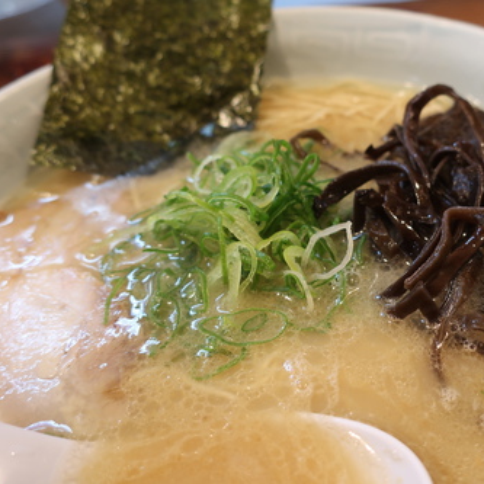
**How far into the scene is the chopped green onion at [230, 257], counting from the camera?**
18.4 cm.

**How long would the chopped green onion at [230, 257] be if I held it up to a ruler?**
6.5 cm end to end.

